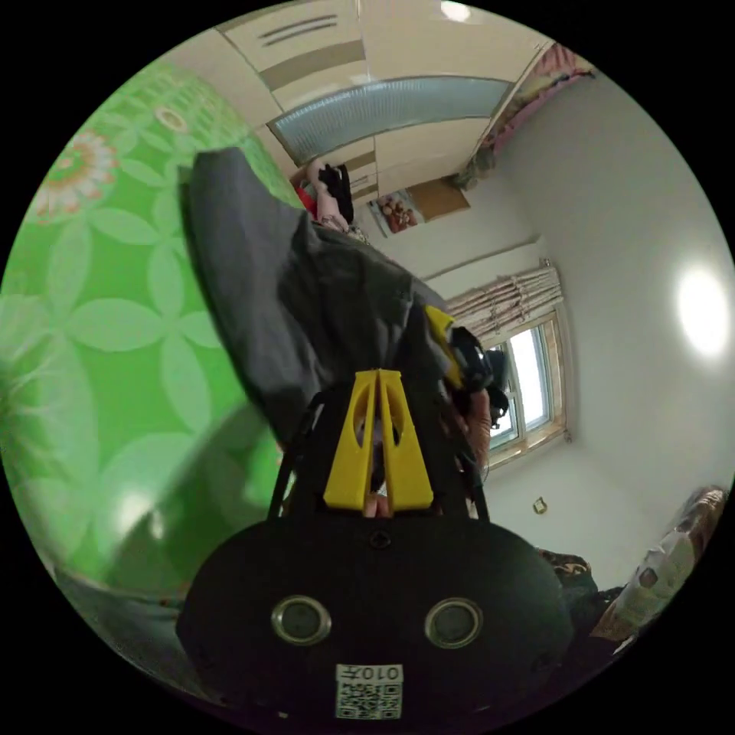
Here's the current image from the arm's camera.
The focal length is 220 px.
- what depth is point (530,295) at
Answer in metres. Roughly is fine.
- Looks like 2.0 metres.
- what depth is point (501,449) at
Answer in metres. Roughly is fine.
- Looks like 3.1 metres.
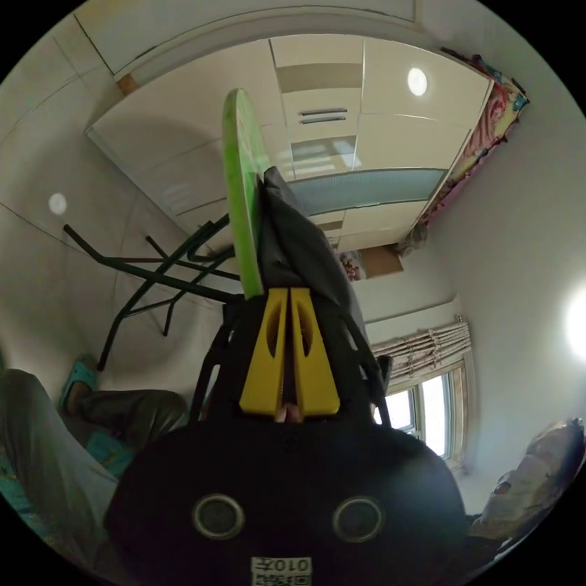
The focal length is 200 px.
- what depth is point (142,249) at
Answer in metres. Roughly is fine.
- Looks like 1.1 metres.
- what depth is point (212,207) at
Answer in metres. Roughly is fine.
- Looks like 1.5 metres.
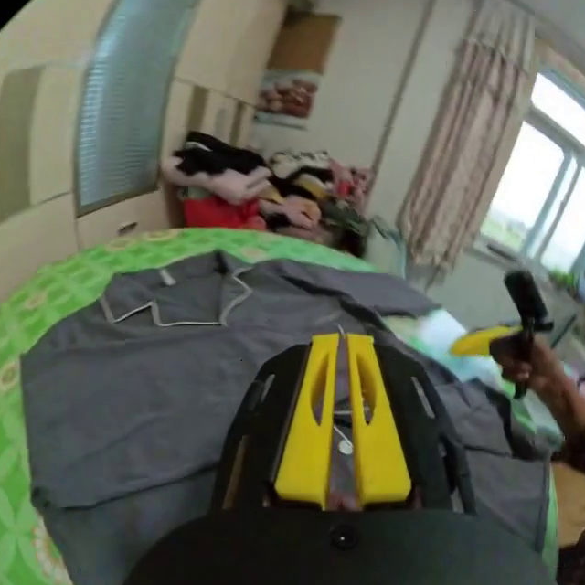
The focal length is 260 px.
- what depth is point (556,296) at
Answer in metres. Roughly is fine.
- Looks like 1.8 metres.
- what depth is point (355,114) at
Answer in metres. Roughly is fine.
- Looks like 1.9 metres.
